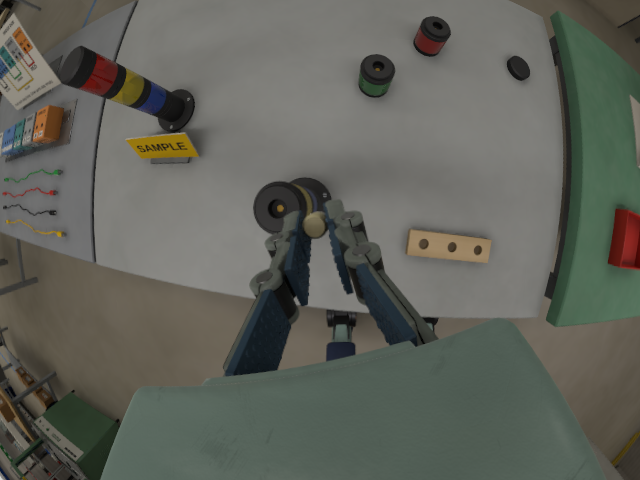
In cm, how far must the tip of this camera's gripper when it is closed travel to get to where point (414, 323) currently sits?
10.8

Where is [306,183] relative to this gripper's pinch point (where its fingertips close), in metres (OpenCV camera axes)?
(-0.019, -0.082, 0.223)

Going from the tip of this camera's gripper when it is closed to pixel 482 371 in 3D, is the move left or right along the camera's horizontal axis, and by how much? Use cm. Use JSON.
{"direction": "right", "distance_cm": 2.8}

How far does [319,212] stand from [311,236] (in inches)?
1.01

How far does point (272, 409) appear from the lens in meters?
0.040

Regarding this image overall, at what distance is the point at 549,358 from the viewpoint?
4.007 feet

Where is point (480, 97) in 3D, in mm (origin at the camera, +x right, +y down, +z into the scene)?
(279, -247, 351)

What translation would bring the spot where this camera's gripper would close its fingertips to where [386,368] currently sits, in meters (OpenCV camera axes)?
(0.013, 0.027, -0.129)

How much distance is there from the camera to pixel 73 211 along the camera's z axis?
1.487 feet

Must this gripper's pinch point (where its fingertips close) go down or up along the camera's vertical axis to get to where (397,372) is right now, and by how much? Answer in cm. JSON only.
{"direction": "down", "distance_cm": 2.7}

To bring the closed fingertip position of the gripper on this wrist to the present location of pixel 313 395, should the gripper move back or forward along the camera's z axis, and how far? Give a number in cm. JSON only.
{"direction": "back", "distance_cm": 12.9}

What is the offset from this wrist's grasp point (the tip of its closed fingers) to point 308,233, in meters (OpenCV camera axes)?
(-0.006, 0.000, -0.004)

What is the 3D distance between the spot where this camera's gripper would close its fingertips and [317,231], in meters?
0.005

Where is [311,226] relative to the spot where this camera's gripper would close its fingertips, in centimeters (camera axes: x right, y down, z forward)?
(-0.4, -0.4, -0.5)

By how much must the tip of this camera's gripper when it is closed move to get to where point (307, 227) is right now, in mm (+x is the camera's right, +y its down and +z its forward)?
(-6, -4, -4)

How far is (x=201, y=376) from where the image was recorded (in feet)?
4.681

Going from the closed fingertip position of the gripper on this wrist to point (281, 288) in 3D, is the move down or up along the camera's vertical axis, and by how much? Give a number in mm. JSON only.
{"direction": "down", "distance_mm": 26}

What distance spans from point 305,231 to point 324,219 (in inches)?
0.56

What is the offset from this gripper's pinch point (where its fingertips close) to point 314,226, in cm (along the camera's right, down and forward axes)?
(-0.2, -0.4, -0.5)

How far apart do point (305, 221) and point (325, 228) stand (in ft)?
0.044
